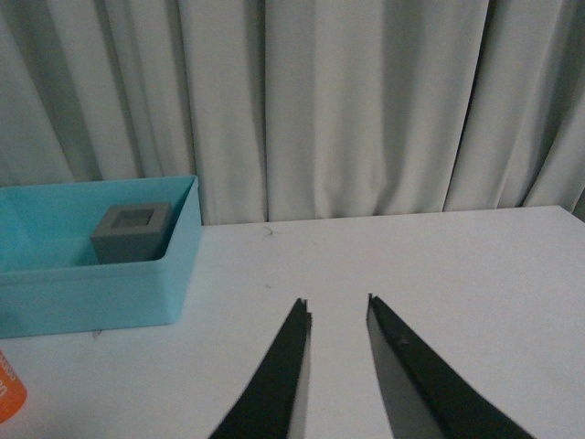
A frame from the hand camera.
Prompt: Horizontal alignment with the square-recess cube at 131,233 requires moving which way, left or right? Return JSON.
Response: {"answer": "left"}

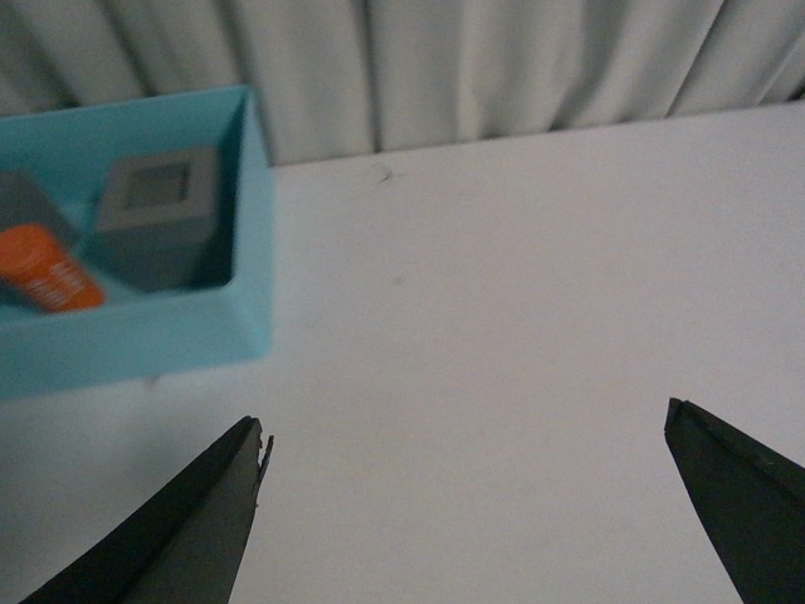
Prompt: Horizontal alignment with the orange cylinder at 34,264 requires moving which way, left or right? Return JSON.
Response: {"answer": "left"}

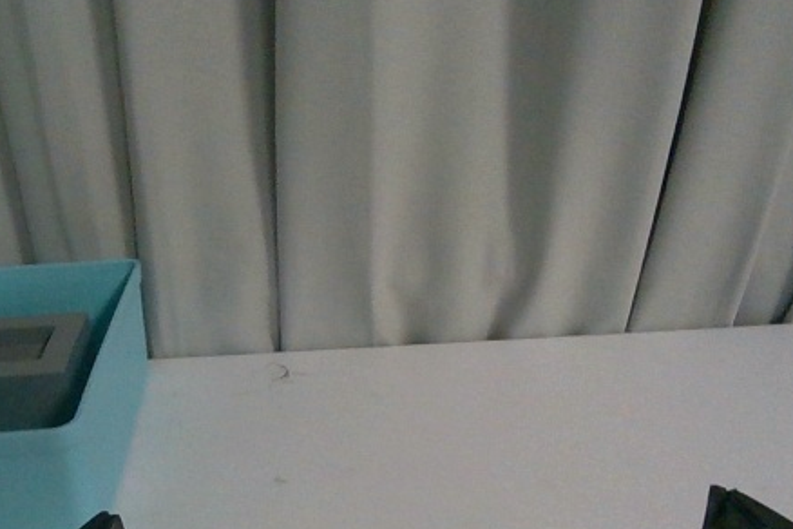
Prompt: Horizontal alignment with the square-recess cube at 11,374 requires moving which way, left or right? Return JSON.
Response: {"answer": "left"}

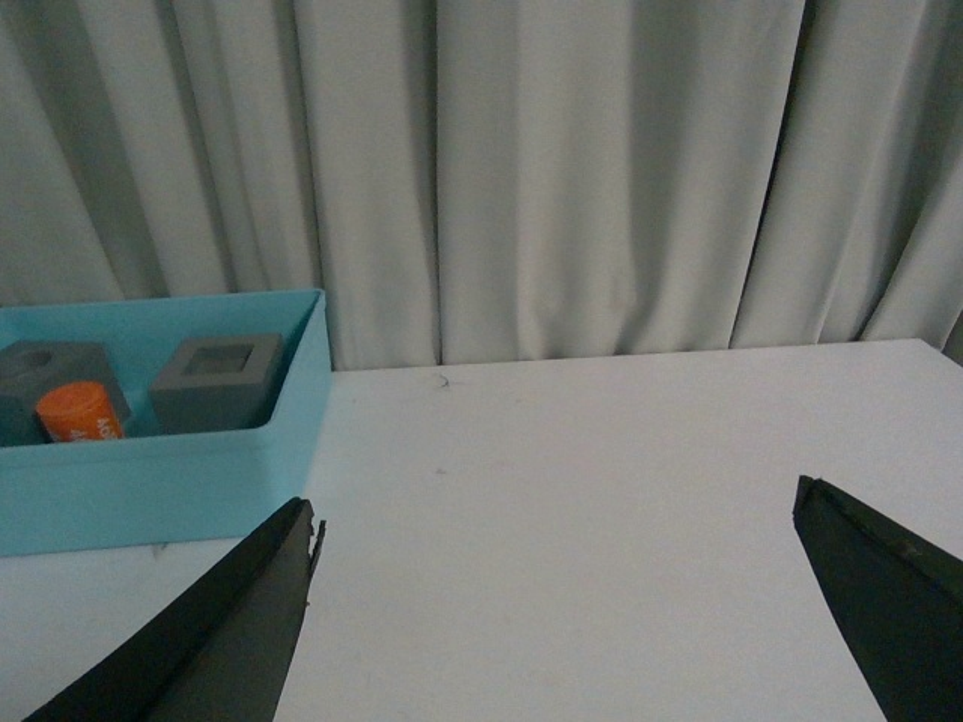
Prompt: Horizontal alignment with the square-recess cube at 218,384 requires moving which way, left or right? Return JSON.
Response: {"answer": "left"}

